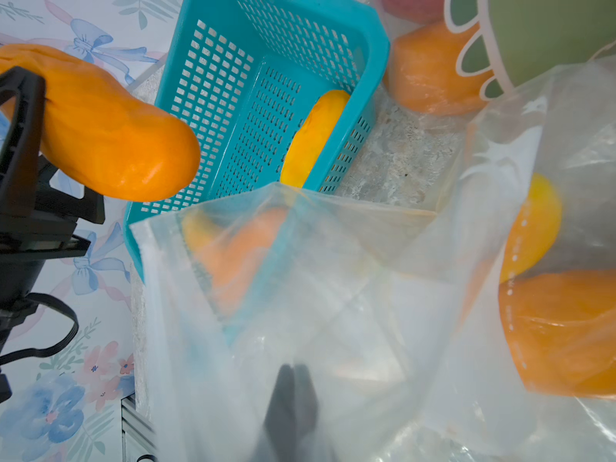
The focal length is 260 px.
### Distance, pixel (120, 159) to pixel (65, 237)?
[A] 0.220 m
[B] 0.078 m
[C] 0.370 m
[D] 0.131 m
B

### Length of the straight line joining pixel (1, 201) and pixel (112, 443)?
[A] 0.781 m
[B] 4.279 m
[C] 2.427 m
[D] 1.377 m
A

### Is pixel (112, 443) more than 0.32 m from where the picture was taken?
[A] Yes
[B] No
A

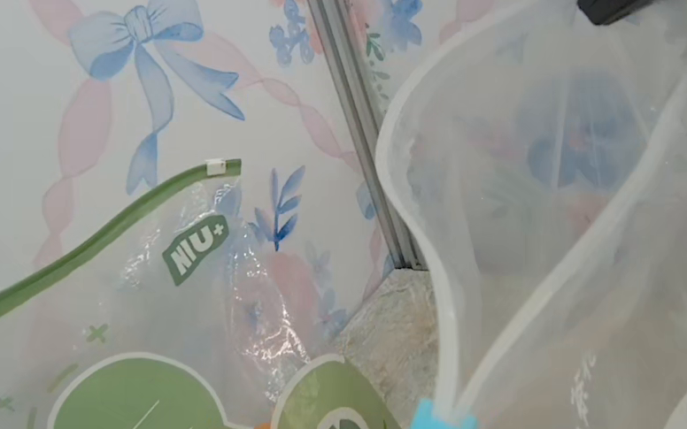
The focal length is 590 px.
### Distance, pixel (189, 398) to pixel (49, 117)?
[A] 0.268 m
[B] 0.176 m
[C] 0.408 m
A

### Length of the straight line joining pixel (41, 338) and pixel (81, 349)?
[A] 0.024 m
[B] 0.049 m
A

### Is pixel (272, 118) more than 1 m from where the picture was taken?
[A] Yes
[B] No
B

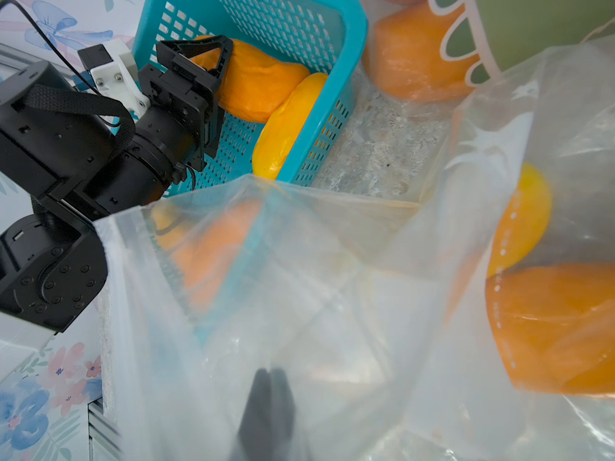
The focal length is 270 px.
### Distance, pixel (275, 12) to pixel (190, 67)?
[A] 0.089 m
[B] 0.043 m
A

### Length of the straight line joining pixel (153, 153) and pixel (98, 131)?
[A] 0.026 m
[B] 0.048 m
[C] 0.089 m
B

### Is pixel (251, 31) more than 0.14 m from where the picture was taken?
[A] Yes
[B] No
A

